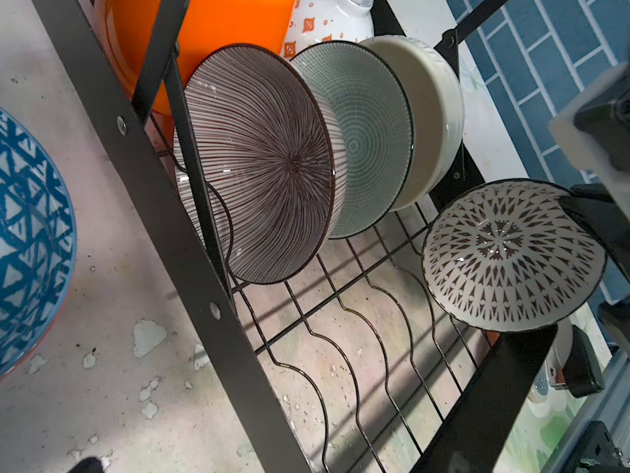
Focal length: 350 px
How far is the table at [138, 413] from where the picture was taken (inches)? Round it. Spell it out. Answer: seven inches
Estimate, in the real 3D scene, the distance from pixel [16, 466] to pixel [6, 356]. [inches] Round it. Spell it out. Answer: three inches
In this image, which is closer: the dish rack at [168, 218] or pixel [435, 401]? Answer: the dish rack at [168, 218]
